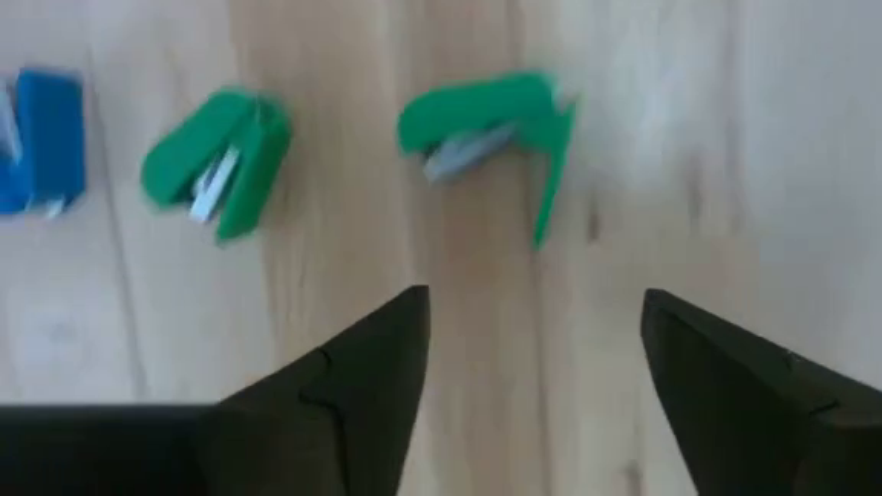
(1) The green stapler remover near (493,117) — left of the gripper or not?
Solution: yes
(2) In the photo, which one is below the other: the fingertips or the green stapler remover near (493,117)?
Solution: The fingertips appear below the green stapler remover near (493,117) in the photo.
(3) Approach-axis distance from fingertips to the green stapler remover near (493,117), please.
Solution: Around 0.8 inches forward.
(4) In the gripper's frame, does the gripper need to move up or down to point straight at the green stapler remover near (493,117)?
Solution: Shift up.
